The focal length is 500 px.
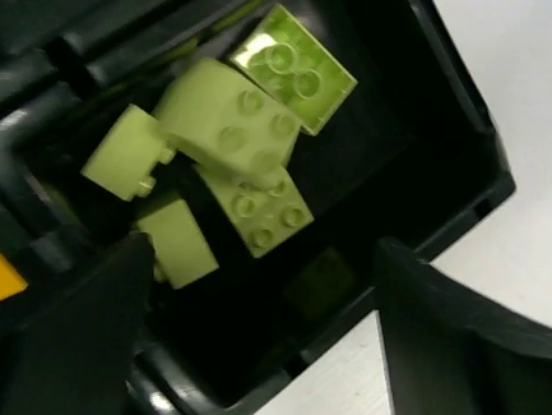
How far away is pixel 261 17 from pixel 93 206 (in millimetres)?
103

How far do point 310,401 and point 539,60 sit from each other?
225mm

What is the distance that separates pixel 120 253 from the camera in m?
0.125

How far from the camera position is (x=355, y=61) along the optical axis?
0.237m

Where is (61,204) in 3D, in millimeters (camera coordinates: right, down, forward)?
(-61, -1, 141)

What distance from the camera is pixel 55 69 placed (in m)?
0.130

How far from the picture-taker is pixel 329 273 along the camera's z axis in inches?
7.80

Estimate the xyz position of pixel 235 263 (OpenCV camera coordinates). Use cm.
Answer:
(-1.8, 2.5, 22.6)

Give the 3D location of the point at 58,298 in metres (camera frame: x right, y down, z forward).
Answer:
(-0.041, 0.017, 0.094)

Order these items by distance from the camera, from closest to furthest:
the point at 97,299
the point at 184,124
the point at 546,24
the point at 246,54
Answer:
the point at 97,299 < the point at 184,124 < the point at 246,54 < the point at 546,24

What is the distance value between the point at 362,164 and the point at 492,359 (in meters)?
0.186

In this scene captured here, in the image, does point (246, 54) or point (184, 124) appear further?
point (246, 54)

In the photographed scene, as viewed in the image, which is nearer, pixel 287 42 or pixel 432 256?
pixel 432 256

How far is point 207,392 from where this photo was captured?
0.160 metres

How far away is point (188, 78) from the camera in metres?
0.182

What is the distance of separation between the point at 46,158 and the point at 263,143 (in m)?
0.076

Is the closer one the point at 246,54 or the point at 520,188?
the point at 246,54

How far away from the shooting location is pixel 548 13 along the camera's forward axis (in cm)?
27.0

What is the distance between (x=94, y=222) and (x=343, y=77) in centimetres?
11.8

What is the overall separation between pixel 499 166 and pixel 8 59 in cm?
16.9

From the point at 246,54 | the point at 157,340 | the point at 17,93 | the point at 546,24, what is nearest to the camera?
the point at 17,93

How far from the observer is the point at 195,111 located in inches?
6.95

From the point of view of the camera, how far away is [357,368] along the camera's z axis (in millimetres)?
270
